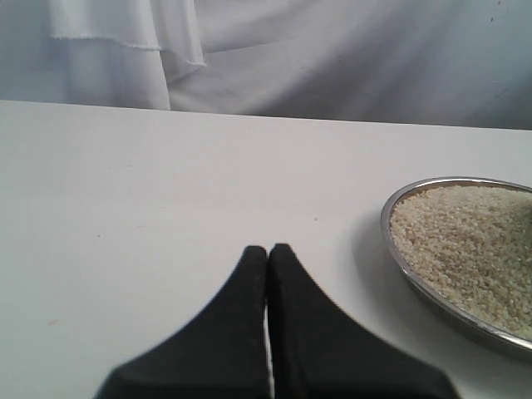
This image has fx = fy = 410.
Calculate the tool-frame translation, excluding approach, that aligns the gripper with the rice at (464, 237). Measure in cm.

It's 17.7 cm right and 10.5 cm down.

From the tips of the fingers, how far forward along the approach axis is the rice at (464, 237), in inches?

Close to 9.0 in.

